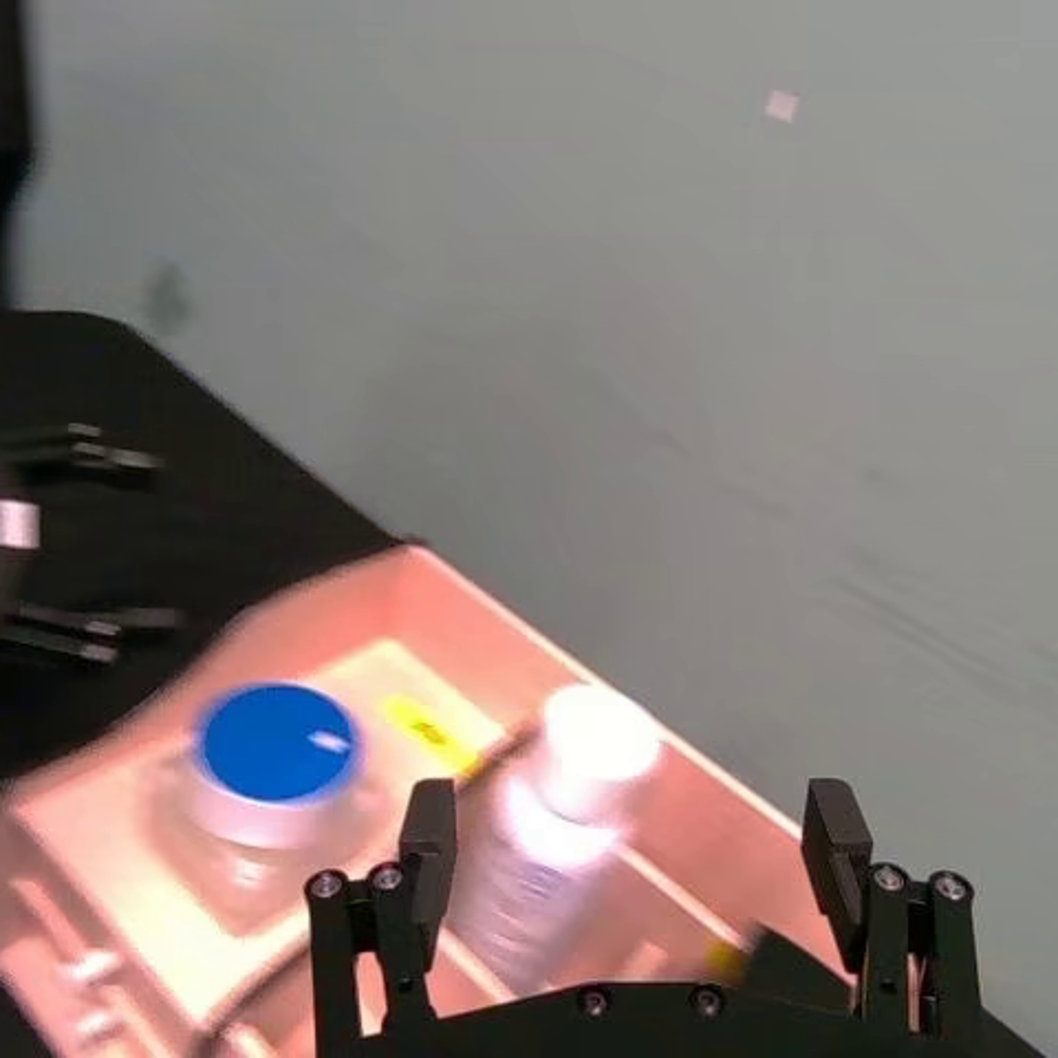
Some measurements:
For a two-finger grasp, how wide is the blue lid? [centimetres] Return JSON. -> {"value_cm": 4.9}
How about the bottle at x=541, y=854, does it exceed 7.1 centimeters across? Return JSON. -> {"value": false}
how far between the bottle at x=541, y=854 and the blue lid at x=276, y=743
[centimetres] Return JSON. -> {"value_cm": 9.0}
